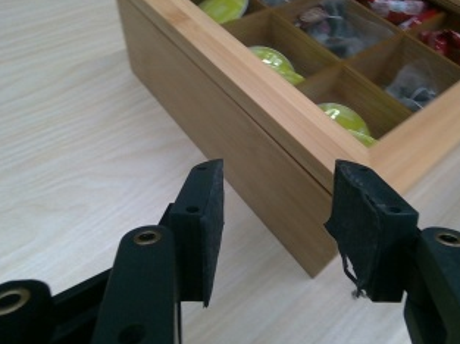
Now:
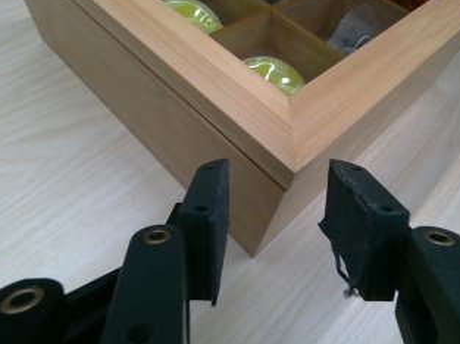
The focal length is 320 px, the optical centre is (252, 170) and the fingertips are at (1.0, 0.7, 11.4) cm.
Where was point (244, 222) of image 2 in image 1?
[311, 246]
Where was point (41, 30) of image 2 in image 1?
[133, 62]
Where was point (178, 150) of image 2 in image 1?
[260, 184]
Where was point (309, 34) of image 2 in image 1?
[373, 85]
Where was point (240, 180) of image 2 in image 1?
[309, 203]
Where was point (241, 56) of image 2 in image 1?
[316, 101]
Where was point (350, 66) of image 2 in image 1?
[418, 124]
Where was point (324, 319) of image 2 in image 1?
[376, 340]
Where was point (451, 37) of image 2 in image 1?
out of view
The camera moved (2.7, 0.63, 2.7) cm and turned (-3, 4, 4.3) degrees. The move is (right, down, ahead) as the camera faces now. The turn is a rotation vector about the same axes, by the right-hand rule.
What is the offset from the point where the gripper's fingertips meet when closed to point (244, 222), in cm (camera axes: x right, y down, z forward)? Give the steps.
In image 1: (311, 246)
Lens distortion: small
Corrected for the turn = (311, 246) rotated by (3, -4, -4.3) degrees = (292, 224)
Disparity in x = 292 - 244 = 48 px
Pixels from centre = 292 - 252 = 40 px
Depth = (focal length · move right - pixels from centre · move ahead) / disparity = (320 · 2.7 - 40 · 2.7) / 48 = (864 - 108) / 48 = 756 / 48 = 15.8 cm
Right of the camera = (x - centre x) · depth / focal length = (244 - 252) · 15.8 / 320 = -0.4 cm
Down from the camera = (y - centre y) · depth / focal length = (222 - 170) · 15.8 / 320 = 2.6 cm
Offset = (right, down, depth) - fingertips = (-0.4, 2.6, 15.8) - (1.0, 0.7, 11.4) = (-1.4, 1.9, 4.4) cm
Would the fingertips close on that exact spot? no
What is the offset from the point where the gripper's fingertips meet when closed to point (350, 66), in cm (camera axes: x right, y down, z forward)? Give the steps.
In image 1: (418, 124)
Lens distortion: small
Corrected for the turn = (418, 124) rotated by (3, -4, -4.3) degrees = (388, 97)
Disparity in x = 388 - 350 = 38 px
Pixels from centre = 388 - 252 = 136 px
Depth = (focal length · move right - pixels from centre · move ahead) / disparity = (320 · 2.7 - 136 · 2.7) / 38 = (864 - 367.2) / 38 = 496.8 / 38 = 13.1 cm
Right of the camera = (x - centre x) · depth / focal length = (350 - 252) · 13.1 / 320 = 4.0 cm
Down from the camera = (y - centre y) · depth / focal length = (66 - 170) · 13.1 / 320 = -4.3 cm
Offset = (right, down, depth) - fingertips = (4.0, -4.3, 13.1) - (1.0, 0.7, 11.4) = (3.0, -5.0, 1.7) cm
Would the fingertips close on that exact spot? no
